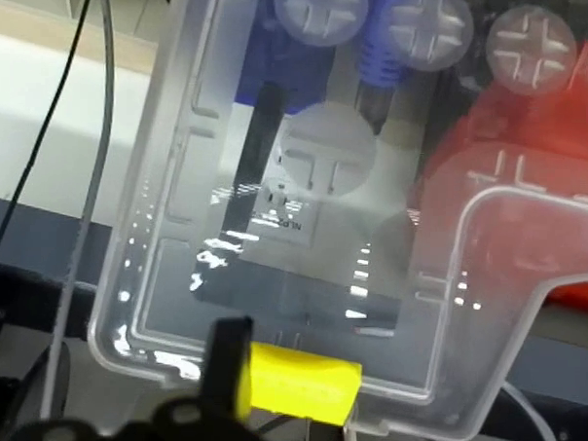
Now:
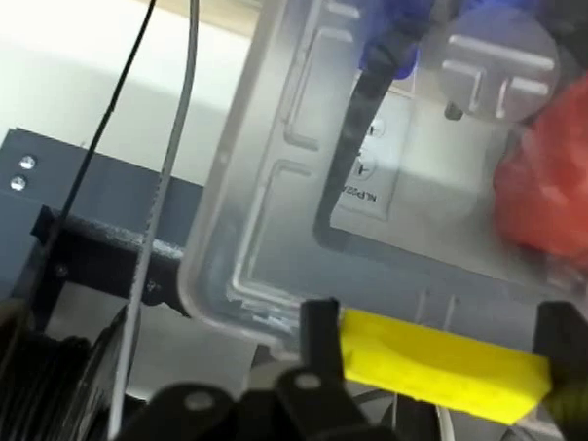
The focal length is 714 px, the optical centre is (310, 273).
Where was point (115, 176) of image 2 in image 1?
[37, 225]
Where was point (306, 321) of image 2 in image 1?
moved
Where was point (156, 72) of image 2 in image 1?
[84, 118]
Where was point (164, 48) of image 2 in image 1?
[91, 95]
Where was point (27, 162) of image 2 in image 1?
out of view
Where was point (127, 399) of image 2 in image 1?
hidden
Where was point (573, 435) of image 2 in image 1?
on the gripper
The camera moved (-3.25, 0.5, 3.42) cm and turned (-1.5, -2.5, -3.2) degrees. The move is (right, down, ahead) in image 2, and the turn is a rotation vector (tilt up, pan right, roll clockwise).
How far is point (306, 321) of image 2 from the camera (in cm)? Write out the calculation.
Same point in image 1: it moved, so can't triangulate
Depth ≈ 15.1 cm
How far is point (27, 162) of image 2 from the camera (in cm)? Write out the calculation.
Same point in image 1: out of view, so can't triangulate
Depth ≈ 38.4 cm
